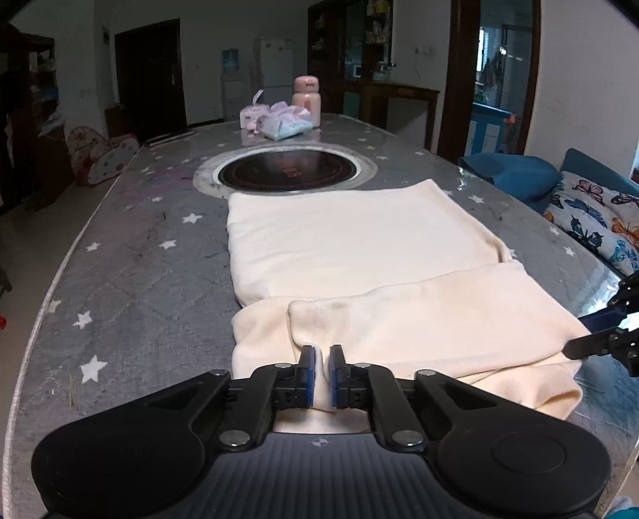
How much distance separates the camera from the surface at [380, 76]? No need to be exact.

235 cm

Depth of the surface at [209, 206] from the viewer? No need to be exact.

36 cm

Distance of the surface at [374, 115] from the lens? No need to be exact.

291 cm

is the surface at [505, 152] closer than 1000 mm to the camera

no

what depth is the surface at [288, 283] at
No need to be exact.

23 cm

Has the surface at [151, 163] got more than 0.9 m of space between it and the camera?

no

